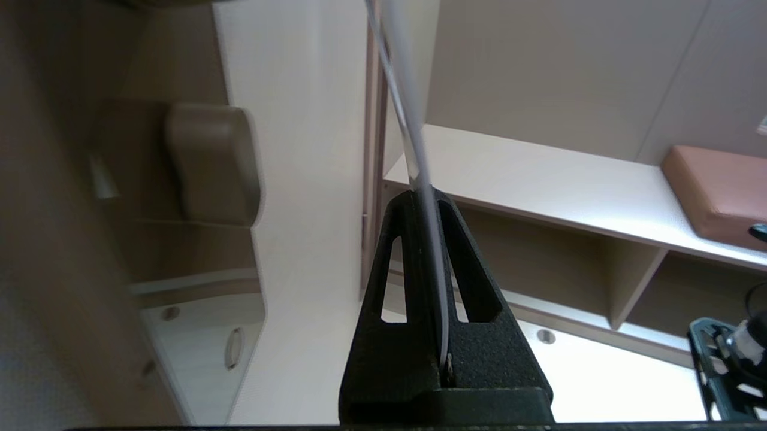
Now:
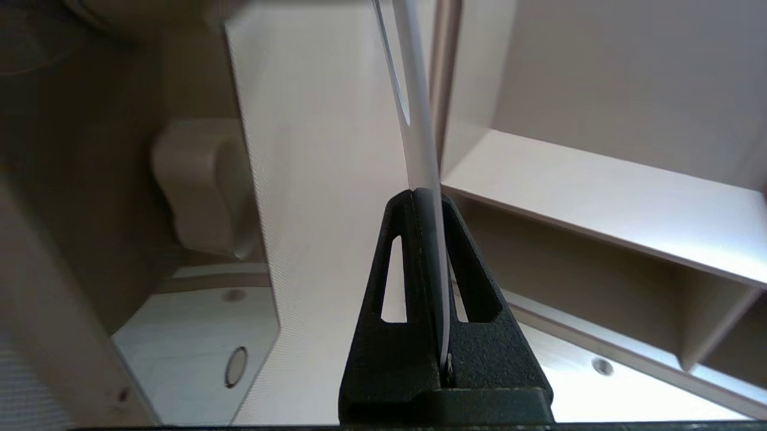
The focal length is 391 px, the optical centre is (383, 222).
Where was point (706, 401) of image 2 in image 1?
[634, 354]
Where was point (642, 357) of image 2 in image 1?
[579, 322]
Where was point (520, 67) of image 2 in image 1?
[448, 63]
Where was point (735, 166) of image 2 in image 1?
[637, 145]
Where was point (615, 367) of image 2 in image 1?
[557, 335]
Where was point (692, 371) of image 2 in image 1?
[620, 329]
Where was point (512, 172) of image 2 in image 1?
[449, 163]
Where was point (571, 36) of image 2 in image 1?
[492, 32]
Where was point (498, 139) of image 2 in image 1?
[431, 132]
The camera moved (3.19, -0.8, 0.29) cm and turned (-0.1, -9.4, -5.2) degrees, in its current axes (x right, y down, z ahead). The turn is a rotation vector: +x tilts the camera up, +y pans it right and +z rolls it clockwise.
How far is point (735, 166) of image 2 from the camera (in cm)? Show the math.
Same point in image 1: (637, 145)
Lens distortion: too large to triangulate
Estimated depth ≈ 106.7 cm
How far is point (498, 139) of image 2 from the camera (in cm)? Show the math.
Same point in image 1: (431, 132)
Lens distortion: small
Corrected for the turn = (431, 132) rotated by (0.1, 9.4, 5.2) degrees = (506, 136)
Disparity in x = 506 − 498 = 8 px, too small to triangulate
Estimated depth ≈ 133.1 cm
